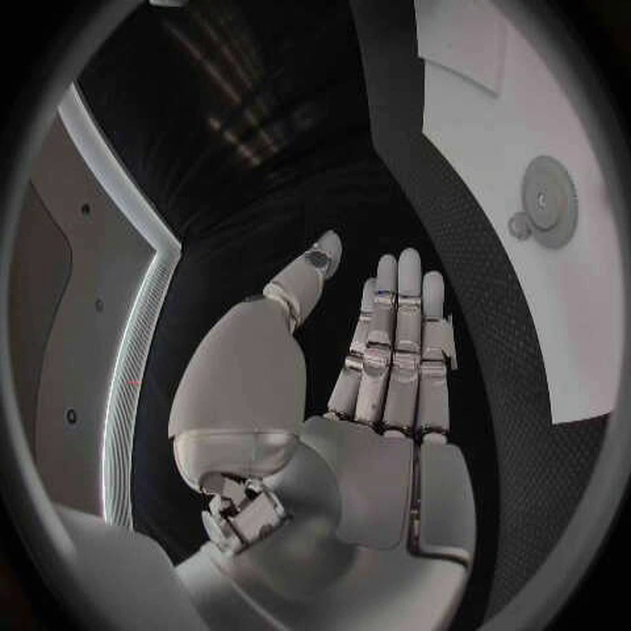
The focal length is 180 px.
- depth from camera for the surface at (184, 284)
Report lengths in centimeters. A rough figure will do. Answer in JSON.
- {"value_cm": 130}
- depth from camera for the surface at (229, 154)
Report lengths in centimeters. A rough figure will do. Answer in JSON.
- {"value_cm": 100}
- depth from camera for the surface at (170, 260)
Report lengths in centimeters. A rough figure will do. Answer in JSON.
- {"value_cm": 147}
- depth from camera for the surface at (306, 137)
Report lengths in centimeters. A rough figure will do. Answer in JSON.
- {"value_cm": 97}
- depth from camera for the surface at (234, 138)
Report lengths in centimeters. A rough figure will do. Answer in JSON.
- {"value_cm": 91}
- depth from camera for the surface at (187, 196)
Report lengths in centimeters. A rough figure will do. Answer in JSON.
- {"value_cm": 121}
